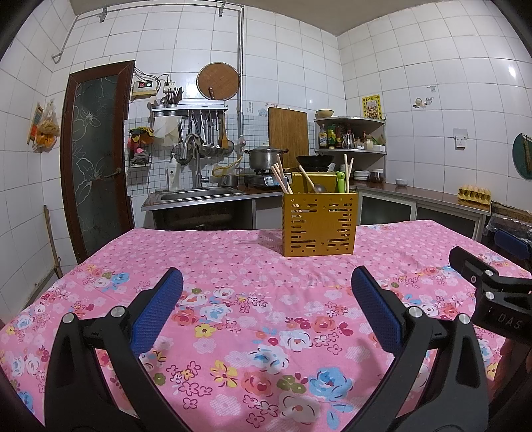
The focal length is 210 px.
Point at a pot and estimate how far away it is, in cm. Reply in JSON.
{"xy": [264, 158], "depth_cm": 140.1}
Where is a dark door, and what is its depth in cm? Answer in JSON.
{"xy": [96, 160], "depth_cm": 116.7}
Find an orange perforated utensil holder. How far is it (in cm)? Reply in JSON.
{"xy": [320, 225], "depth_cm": 40.1}
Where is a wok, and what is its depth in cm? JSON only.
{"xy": [315, 160], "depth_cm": 156.3}
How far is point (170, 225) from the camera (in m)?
1.070
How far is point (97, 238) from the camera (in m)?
1.289
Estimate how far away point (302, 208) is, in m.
0.394
